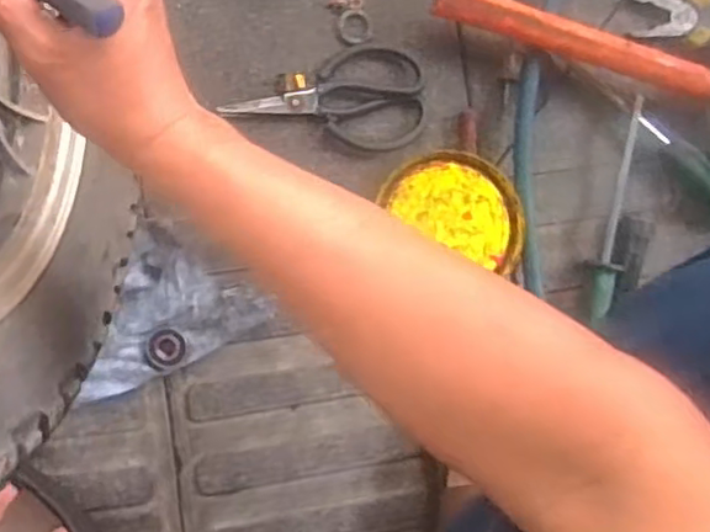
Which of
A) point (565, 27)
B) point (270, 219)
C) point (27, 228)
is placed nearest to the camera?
point (270, 219)

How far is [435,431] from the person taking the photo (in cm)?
33.3

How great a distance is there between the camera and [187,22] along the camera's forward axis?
60.5 centimetres

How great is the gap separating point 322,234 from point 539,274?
1.308 ft

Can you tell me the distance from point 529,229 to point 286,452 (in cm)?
28.1

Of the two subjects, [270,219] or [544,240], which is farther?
[544,240]

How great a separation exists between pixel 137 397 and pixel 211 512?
0.368ft

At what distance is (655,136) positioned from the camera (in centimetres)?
71.7

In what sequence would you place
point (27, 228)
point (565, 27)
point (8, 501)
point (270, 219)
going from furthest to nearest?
point (565, 27) > point (8, 501) > point (27, 228) > point (270, 219)

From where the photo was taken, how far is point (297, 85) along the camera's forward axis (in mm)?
649

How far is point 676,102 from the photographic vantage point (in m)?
0.708

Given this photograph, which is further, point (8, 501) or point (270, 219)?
point (8, 501)

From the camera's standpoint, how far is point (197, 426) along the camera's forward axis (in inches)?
25.36

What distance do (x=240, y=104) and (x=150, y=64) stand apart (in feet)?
0.990

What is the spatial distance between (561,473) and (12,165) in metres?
0.357

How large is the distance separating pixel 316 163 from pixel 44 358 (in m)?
0.322

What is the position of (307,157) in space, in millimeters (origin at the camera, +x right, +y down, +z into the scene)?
(-43, -96, 656)

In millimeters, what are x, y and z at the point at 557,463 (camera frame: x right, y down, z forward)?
(73, 71, 313)

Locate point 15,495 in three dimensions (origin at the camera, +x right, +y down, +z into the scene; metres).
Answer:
(-0.266, 0.177, 0.596)

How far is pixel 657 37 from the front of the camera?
730mm

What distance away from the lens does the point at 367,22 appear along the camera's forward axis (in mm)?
665

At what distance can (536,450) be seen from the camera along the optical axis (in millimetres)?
316
